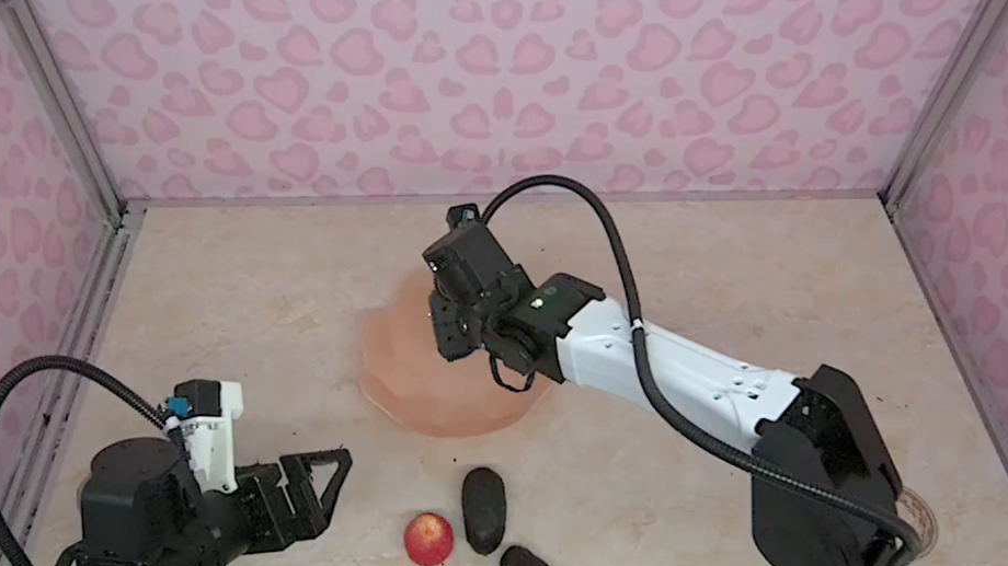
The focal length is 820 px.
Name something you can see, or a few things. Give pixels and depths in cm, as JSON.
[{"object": "aluminium corner frame post", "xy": [78, 115], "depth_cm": 113.2}]
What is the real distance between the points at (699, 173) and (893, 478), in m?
0.745
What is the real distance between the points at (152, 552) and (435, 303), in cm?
37.0
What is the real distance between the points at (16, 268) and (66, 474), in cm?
27.3
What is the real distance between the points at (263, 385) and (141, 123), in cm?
42.7
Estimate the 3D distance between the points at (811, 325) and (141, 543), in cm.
87.5
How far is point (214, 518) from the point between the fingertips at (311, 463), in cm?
13.0
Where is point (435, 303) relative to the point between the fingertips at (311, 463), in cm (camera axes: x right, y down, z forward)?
10.9, -14.1, 8.8
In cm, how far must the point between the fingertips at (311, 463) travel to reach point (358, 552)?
20.7
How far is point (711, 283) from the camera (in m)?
1.138
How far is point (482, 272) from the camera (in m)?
0.707
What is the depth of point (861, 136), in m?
1.189
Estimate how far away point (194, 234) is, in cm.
120.1
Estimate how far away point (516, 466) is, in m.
0.952
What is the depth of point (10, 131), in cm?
102.5
